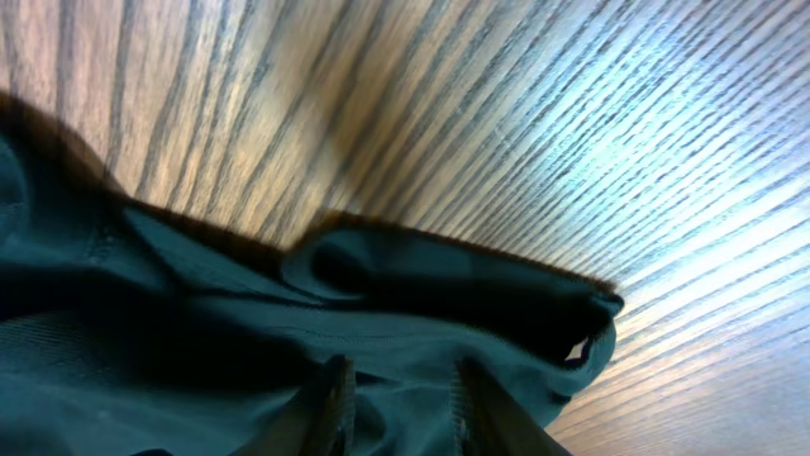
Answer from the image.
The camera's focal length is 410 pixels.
the fabric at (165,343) offset from fingertips along pointing direction (centimetres): 3.3
the fabric offset from gripper (L/R) (centimetres): 7.7 to the left
